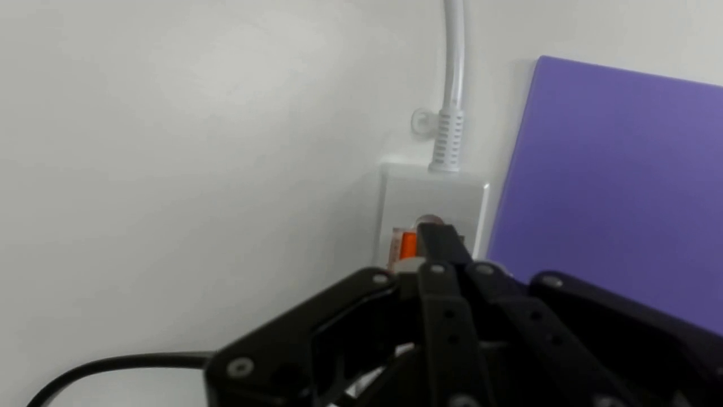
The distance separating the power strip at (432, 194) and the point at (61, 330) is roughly 9.2 inches.
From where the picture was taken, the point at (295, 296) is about 9.3 inches away.
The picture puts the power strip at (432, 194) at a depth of 7.4 inches.
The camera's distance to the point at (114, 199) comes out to 9.0 inches.
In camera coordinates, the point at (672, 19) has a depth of 8.0 inches.
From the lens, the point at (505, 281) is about 4.8 inches away.
